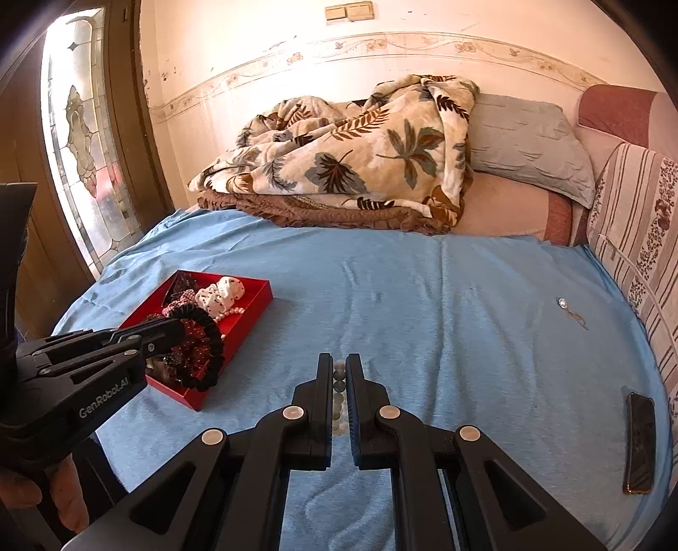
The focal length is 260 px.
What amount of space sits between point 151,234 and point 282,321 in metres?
0.729

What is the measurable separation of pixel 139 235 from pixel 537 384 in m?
1.512

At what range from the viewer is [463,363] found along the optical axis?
29.5 cm

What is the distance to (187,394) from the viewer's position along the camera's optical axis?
25.4 cm

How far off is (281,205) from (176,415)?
0.580 m

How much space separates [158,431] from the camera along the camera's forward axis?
0.782 ft

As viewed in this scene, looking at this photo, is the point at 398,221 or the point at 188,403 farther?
the point at 398,221

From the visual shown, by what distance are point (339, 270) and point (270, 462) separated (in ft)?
1.428

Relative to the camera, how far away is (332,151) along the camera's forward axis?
53.7cm

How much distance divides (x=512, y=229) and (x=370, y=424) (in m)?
0.657

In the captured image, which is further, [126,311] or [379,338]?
[126,311]

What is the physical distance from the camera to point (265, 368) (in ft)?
1.063

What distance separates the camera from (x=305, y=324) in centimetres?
38.4

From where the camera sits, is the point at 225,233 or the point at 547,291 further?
the point at 225,233

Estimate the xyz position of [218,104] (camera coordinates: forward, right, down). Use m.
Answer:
(0.832, -0.507, -0.826)

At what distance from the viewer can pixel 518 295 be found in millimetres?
369

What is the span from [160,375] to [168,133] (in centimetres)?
134.9

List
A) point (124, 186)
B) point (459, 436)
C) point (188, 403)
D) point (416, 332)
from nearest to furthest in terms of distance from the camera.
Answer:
point (459, 436)
point (188, 403)
point (416, 332)
point (124, 186)

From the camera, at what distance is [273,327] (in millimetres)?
383

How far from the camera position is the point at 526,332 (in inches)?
12.10

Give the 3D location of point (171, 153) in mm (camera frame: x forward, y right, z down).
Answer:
(1044, -869, -747)

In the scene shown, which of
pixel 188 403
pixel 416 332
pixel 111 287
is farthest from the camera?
pixel 111 287

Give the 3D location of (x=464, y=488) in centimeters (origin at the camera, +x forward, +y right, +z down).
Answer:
(4.9, 3.5, 5.2)
